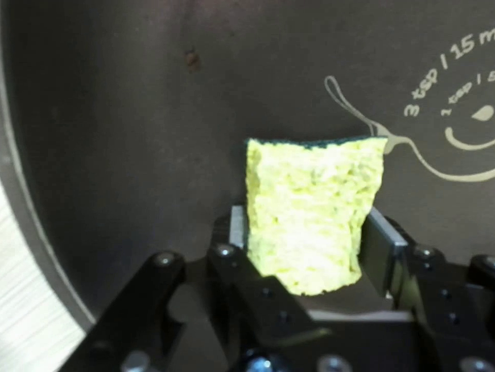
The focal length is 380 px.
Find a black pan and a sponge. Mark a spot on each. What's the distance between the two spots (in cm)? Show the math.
Black pan: at (132, 87), depth ≈ 14.0 cm
Sponge: at (313, 180), depth ≈ 14.2 cm
Difference in the image plane ≈ 7.5 cm
Depth difference = 14.2 - 14.0 = 0.2 cm
Straight-line distance = √(difference in the image plane² + depth difference²) = √(7.5² + 0.2²) = 7.5 cm
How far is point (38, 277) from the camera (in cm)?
19.0
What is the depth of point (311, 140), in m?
0.154
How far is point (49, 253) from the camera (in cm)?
11.1
